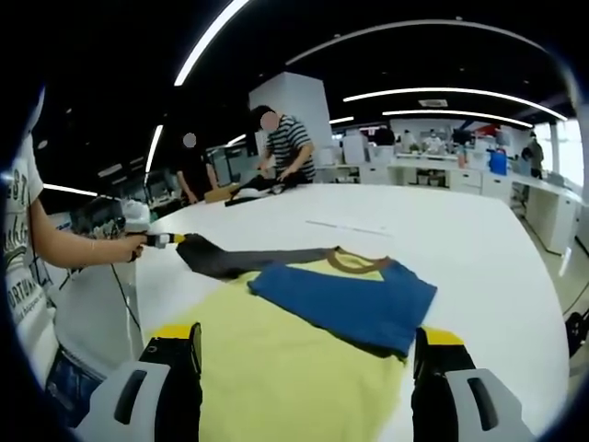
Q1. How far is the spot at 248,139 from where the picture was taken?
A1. ~3.337m

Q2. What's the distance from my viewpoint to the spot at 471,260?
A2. ~0.297m

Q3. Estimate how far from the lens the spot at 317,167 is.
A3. ~2.777m

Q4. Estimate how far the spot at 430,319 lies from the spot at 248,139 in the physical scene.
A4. ~3.925m

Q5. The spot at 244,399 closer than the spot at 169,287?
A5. yes

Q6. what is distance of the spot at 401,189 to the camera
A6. ~0.880m

